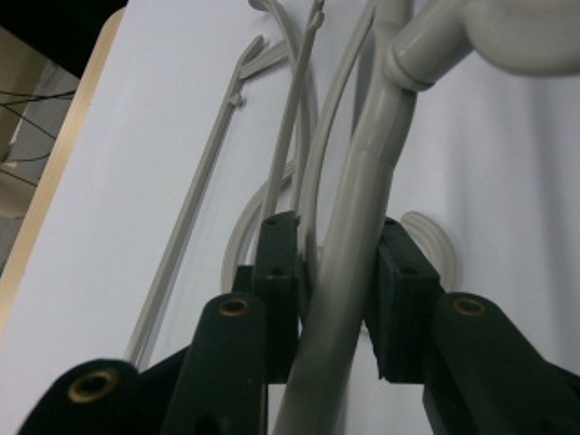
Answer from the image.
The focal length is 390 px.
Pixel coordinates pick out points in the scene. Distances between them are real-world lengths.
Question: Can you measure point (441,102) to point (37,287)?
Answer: 376mm

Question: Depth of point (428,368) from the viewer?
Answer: 74mm

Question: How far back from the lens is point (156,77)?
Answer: 400mm

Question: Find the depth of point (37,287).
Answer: 366mm

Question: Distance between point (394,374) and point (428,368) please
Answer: 8mm

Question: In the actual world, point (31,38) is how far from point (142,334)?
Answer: 1290mm

